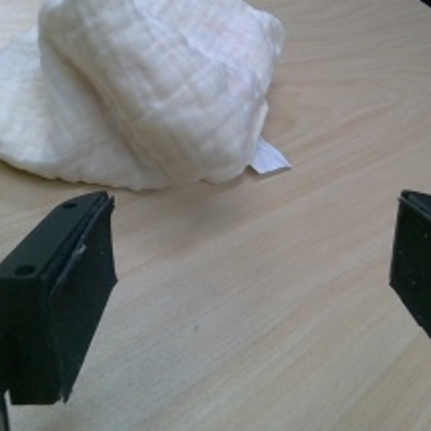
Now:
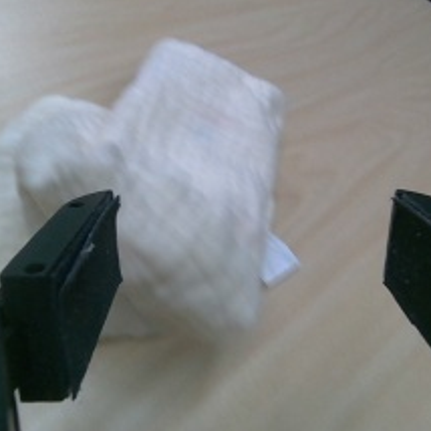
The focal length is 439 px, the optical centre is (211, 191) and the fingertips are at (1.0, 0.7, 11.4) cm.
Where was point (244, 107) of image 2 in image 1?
[245, 25]
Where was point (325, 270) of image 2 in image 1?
[314, 176]
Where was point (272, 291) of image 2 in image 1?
[263, 179]
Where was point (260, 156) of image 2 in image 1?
[258, 63]
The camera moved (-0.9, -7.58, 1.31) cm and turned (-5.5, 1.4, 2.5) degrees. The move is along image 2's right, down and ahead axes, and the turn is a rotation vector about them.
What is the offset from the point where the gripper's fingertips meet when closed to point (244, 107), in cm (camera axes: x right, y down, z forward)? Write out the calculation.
Same point in image 1: (245, 25)
Lens distortion: small
With the camera's turn undone = (245, 25) rotated by (5.5, -1.4, -2.5) degrees = (227, -26)
Disparity in y = -26 - 107 = -133 px
Pixels from centre = -26 - 191 = -217 px
Depth = (focal length × move down - pixels from centre × move ahead) / disparity = (439 × (-7.58) - (-217) × 1.31) / (-133) = (-3327.62 - (-284.27)) / (-133) = -3043.35 / (-133) = 22.9 cm
Right of the camera = (x - centre x) × depth / focal length = (244 - 211) × 22.9 / 439 = 1.7 cm
Down from the camera = (y - centre y) × depth / focal length = (107 - 191) × 22.9 / 439 = -4.4 cm
Offset = (right, down, depth) - fingertips = (1.7, -4.4, 22.9) - (1.0, 0.7, 11.4) = (0.7, -5.1, 11.5) cm
Would the fingertips close on that exact spot? no
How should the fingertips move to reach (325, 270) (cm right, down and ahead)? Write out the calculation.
Same point in image 1: (314, 176)
Lens distortion: small
With the camera's turn undone = (314, 176) rotated by (5.5, -1.4, -2.5) degrees = (302, 129)
Disparity in y = 129 - 270 = -141 px
Pixels from centre = 129 - 191 = -62 px
Depth = (focal length × move down - pixels from centre × move ahead) / disparity = (439 × (-7.58) - (-62) × 1.31) / (-141) = (-3327.62 - (-81.22)) / (-141) = -3246.4 / (-141) = 23.0 cm
Right of the camera = (x - centre x) × depth / focal length = (325 - 211) × 23.0 / 439 = 6.0 cm
Down from the camera = (y - centre y) × depth / focal length = (270 - 191) × 23.0 / 439 = 4.1 cm
Offset = (right, down, depth) - fingertips = (6.0, 4.1, 23.0) - (1.0, 0.7, 11.4) = (5.0, 3.4, 11.6) cm
Would the fingertips close on that exact spot? no
